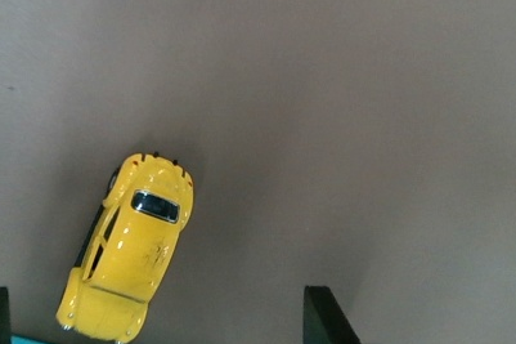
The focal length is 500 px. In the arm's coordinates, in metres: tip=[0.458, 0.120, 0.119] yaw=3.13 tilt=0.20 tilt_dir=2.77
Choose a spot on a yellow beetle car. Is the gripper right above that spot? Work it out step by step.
Yellow beetle car: at (126, 253)
Spot straight below the gripper: (135, 205)
Offset right in the picture ~ -0.006 m
Offset up in the picture ~ -0.022 m
Picture right, in the arm's axes = (cos(yaw), sin(yaw)) = (cos(3.13), sin(3.13)) = (-1.000, 0.012)
Picture up, in the arm's axes = (-sin(yaw), cos(yaw)) = (-0.012, -1.000)
Move = offset right * picture right + offset up * picture up = -0.006 * (-1.000, 0.012) + (-0.022) * (-0.012, -1.000) = (0.006, 0.022) m
Goal = tip + move = (0.458, 0.120) + (0.006, 0.022) = (0.464, 0.142) m
Length of the move = sqrt(0.006**2 + 0.022**2) = 0.023 m
Lined up (within 0.02 m)? 0.023 >= 0.02, so no
